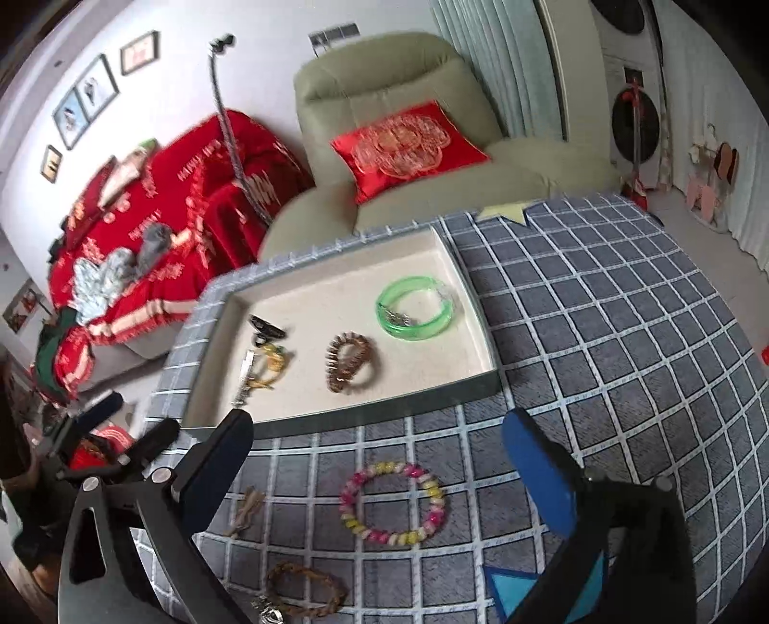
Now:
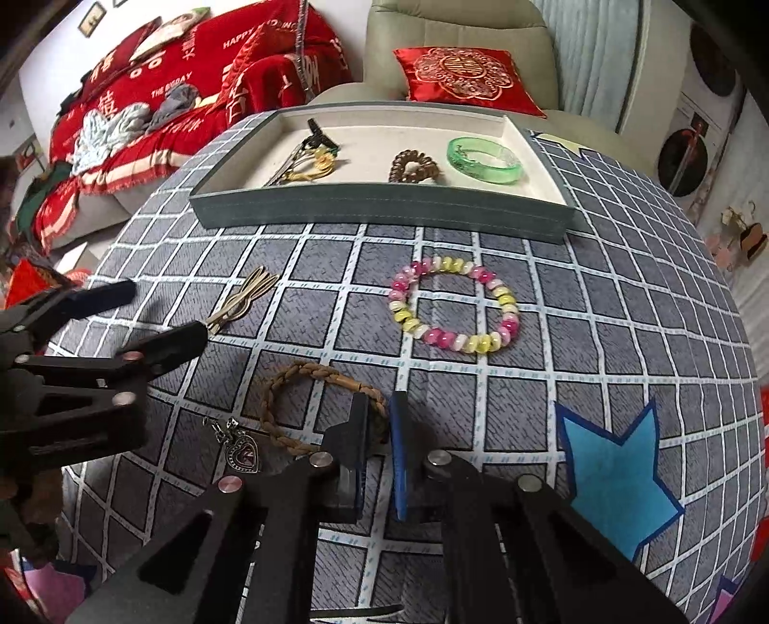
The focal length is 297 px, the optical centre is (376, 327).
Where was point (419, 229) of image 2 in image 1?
[360, 429]
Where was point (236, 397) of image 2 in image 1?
[260, 582]
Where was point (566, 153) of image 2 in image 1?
[508, 229]
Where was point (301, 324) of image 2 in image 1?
[287, 532]
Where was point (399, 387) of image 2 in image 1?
[356, 573]
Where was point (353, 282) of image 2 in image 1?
[316, 495]
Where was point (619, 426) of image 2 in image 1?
[552, 565]
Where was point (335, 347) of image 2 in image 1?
[312, 548]
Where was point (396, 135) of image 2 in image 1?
[333, 294]
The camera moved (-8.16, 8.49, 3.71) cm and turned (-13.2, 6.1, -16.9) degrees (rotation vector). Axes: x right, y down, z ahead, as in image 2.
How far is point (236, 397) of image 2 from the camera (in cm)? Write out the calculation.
In image 1: (260, 582)
Lens distortion: too large to triangulate
Depth ≈ 13.6 cm
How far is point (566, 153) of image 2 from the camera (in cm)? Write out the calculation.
In image 1: (508, 229)
Lens distortion: too large to triangulate
Depth ≈ 28.7 cm
